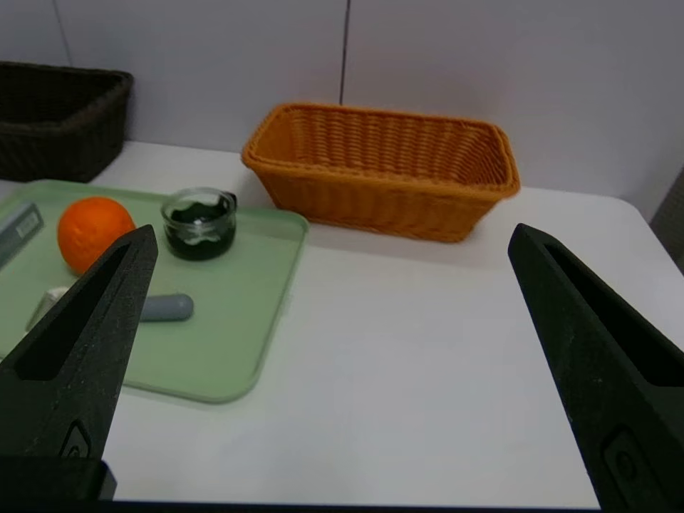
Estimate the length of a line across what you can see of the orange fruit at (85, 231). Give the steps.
Physical size: about 7.0 cm
Edge pixels: (61, 252), (118, 203)
Apparent size = sqrt((118 - 61)^2 + (252 - 203)^2) = 75 px
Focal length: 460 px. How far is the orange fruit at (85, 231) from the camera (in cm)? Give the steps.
Depth = focal length * physical size / apparent size = 460 * 7.0 / 75 = 42.9 cm
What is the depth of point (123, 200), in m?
0.586
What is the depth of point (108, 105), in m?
0.588
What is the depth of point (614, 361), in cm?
7.6
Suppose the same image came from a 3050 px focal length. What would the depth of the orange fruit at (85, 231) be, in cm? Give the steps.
Depth = focal length * physical size / apparent size = 3050 * 7.0 / 75 = 284.7 cm
